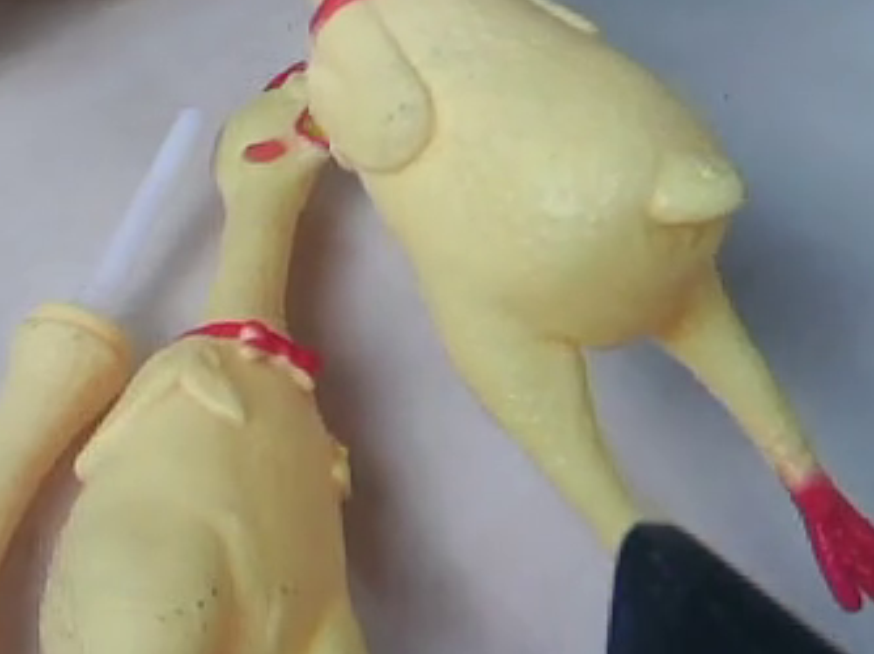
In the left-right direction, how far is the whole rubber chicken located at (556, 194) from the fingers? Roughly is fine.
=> 6 cm right.
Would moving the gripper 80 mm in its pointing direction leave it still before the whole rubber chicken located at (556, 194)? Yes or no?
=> Yes.
